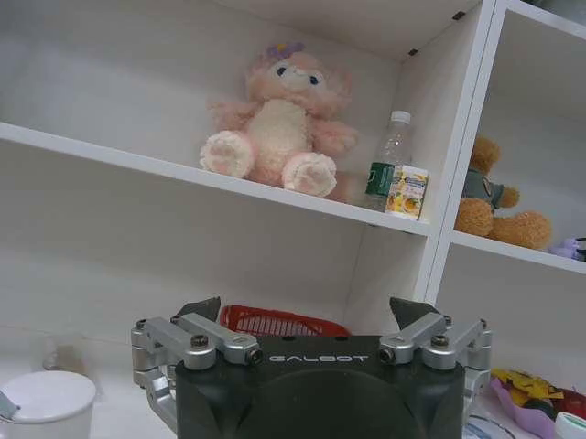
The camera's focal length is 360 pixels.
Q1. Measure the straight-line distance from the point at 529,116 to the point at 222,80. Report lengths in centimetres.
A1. Straight line: 67.3 cm.

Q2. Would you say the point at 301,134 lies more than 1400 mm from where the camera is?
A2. no

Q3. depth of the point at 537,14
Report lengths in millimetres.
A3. Roughly 518 mm.

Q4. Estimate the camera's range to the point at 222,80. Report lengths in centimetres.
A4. I'd estimate 67.8 cm.

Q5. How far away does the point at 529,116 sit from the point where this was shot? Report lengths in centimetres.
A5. Looks like 79.3 cm.

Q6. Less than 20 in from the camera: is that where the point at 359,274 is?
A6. no

